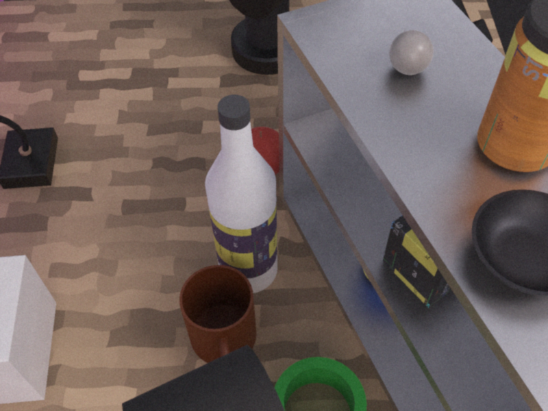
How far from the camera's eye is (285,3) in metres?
0.97

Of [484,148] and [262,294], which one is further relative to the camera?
[262,294]

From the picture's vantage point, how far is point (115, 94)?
102.3cm

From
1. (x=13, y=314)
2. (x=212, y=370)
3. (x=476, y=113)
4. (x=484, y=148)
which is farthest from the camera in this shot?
(x=13, y=314)

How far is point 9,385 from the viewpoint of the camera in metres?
0.69

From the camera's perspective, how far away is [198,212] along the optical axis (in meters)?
0.89

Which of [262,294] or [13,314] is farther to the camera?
[262,294]

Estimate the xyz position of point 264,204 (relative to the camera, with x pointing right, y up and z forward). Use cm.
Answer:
(-1.0, 0.1, 67.1)

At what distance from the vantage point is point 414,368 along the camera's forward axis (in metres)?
0.74

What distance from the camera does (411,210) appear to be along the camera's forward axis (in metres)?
0.51

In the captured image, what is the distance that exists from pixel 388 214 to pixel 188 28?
60.1 cm

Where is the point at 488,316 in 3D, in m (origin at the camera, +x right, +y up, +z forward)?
(0.152, -0.079, 0.453)

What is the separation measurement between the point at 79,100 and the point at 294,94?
44.3cm

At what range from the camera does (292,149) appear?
80.6 centimetres

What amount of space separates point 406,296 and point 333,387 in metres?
0.18

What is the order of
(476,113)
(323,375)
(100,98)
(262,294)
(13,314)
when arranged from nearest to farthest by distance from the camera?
(476,113), (13,314), (323,375), (262,294), (100,98)

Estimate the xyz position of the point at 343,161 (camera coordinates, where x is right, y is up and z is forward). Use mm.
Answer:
(79, 50, 727)

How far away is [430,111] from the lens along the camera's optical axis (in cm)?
56.8

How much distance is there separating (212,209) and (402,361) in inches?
11.23

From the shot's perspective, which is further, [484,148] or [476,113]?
[476,113]

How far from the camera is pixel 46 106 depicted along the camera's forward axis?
1010 millimetres

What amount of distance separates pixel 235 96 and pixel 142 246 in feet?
1.10

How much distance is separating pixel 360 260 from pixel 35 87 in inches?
25.82
